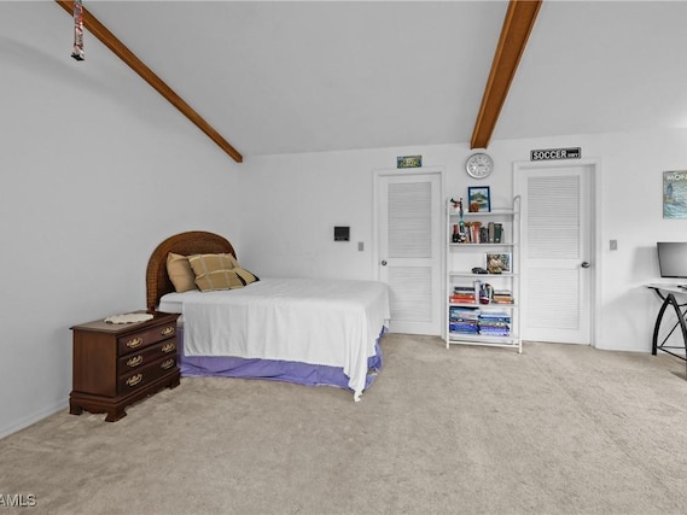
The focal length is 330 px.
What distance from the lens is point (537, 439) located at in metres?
1.93

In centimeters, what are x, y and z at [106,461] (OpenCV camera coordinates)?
(-126, 108, 172)

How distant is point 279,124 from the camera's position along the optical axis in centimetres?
384

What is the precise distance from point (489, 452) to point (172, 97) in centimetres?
401

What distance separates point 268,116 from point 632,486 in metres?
4.08

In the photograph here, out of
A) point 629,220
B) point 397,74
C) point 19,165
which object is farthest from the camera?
point 629,220

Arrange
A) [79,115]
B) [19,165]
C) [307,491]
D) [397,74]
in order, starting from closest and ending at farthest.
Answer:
[307,491] < [19,165] < [79,115] < [397,74]

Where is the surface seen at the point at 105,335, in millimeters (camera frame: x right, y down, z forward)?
(-1586, 523, 2155)

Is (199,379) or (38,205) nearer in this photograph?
(38,205)

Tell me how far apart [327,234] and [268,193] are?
1.04 m

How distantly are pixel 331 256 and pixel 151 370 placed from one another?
249 cm

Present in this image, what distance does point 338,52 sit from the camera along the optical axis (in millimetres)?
2801

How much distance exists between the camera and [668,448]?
6.11 ft

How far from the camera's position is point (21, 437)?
1.96m

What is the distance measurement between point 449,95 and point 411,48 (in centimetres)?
71

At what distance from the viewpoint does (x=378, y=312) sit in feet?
10.4

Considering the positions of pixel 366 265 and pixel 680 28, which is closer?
pixel 680 28

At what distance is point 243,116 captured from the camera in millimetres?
3718

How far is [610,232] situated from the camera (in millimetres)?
3612

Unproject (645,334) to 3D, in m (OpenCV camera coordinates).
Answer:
(3.24, 0.83, 3.55)

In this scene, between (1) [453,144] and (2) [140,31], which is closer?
(2) [140,31]

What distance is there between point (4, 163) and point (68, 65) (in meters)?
0.92

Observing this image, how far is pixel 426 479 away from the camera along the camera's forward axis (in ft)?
5.27
